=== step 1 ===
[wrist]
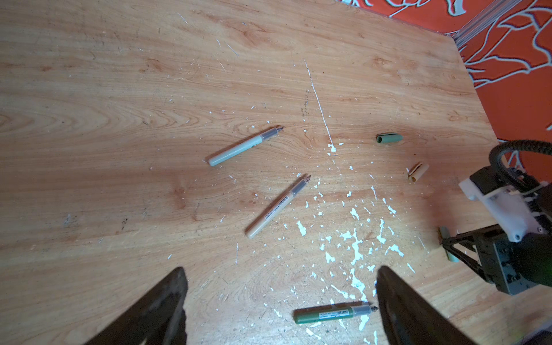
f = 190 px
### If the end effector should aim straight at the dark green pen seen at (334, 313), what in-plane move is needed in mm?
71 mm to the right and 183 mm down

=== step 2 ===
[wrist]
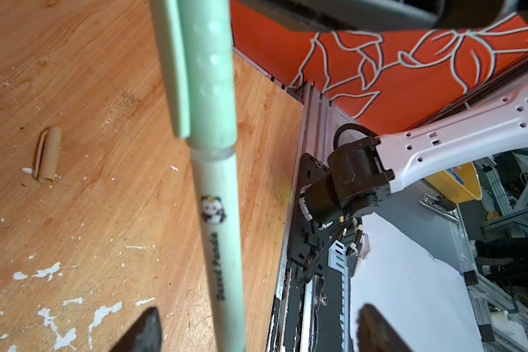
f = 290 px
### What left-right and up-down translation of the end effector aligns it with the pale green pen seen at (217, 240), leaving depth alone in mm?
10 mm to the left and 32 mm up

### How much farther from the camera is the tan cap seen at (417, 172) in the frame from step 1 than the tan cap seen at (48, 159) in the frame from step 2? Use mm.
84 mm

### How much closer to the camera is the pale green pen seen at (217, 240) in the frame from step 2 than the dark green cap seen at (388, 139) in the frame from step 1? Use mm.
299 mm

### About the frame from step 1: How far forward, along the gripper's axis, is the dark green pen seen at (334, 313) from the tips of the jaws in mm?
81 mm

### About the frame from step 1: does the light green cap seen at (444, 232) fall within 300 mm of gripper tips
No

